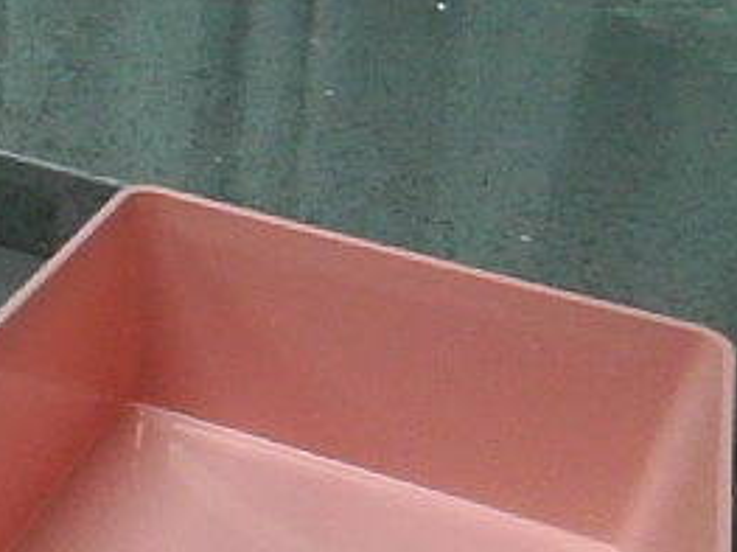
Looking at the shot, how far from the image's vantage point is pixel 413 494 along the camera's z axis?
1.869 feet

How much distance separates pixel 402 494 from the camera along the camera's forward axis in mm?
568

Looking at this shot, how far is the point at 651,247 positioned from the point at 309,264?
15.7 cm

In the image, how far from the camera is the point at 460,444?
0.562m

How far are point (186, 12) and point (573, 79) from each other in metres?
0.220

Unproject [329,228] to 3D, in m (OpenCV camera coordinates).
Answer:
(-0.016, -0.019, 0.568)

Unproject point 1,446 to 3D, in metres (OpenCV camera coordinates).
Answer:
(-0.124, 0.058, 0.457)

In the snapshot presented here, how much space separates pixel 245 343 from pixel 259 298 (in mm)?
22

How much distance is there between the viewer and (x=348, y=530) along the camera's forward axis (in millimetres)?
540

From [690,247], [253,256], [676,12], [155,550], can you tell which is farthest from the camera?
[676,12]

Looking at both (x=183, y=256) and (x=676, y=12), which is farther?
(x=676, y=12)

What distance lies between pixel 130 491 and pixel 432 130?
25.9cm

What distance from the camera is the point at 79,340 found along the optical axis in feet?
1.675

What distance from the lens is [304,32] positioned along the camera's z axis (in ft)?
2.626

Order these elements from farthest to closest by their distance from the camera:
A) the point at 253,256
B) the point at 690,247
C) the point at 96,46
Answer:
1. the point at 96,46
2. the point at 690,247
3. the point at 253,256

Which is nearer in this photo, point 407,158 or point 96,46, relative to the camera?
point 407,158

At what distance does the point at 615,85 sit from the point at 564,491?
321mm

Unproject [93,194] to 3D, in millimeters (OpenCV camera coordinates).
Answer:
(-114, -34, 569)

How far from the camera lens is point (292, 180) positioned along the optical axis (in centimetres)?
60.5

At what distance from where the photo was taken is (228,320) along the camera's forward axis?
560 millimetres

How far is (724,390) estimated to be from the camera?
1.638ft

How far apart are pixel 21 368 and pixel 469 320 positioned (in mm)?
175
